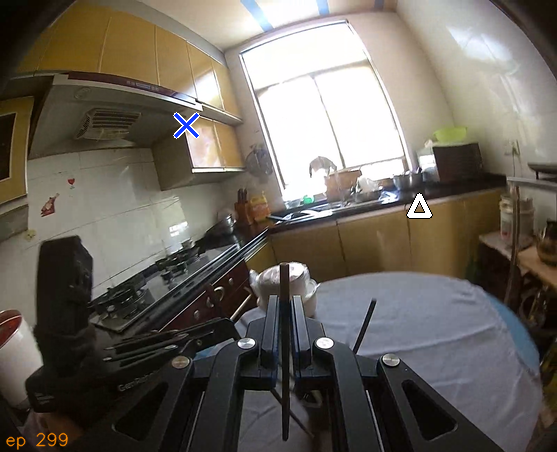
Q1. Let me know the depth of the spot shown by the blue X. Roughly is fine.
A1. roughly 1.08 m

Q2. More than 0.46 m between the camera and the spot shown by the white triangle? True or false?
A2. true

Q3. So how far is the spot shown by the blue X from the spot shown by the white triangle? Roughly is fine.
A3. roughly 1.48 m

